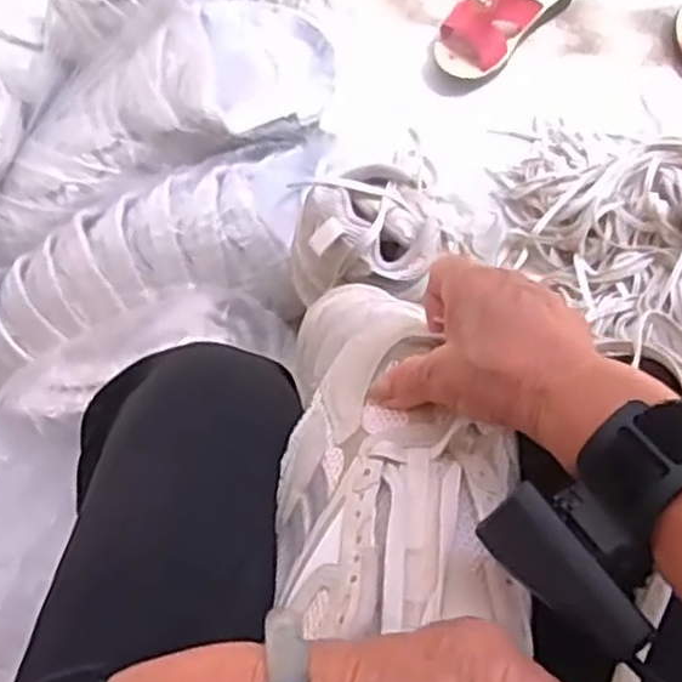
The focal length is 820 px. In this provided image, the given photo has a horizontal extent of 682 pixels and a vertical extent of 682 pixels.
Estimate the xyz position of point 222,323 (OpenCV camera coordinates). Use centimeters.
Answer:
(-10.6, -1.6, 73.4)

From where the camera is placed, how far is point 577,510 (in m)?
0.304

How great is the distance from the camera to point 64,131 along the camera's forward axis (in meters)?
0.847

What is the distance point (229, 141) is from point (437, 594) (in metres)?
0.578

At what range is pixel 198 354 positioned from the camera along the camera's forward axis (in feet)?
1.427

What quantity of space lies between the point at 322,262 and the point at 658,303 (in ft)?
1.241

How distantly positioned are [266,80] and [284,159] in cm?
8.0

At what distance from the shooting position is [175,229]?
0.770 meters

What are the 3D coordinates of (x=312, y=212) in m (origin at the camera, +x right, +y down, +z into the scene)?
(-0.023, -0.103, 0.659)

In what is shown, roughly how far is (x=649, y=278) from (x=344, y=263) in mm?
378

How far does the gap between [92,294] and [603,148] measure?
0.590 meters

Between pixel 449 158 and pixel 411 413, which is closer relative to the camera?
pixel 411 413

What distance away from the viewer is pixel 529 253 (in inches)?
35.24

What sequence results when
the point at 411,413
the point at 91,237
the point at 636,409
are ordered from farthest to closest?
the point at 91,237, the point at 411,413, the point at 636,409

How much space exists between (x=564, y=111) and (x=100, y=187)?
548mm

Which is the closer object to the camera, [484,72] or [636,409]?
[636,409]

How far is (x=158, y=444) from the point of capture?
408mm

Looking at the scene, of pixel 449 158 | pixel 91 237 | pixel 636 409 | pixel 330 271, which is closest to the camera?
pixel 636 409

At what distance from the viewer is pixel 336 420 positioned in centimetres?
41.9

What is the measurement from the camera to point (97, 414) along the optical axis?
1.570 ft

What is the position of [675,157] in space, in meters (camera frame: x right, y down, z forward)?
(0.353, -0.194, 0.853)

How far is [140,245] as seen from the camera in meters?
0.766
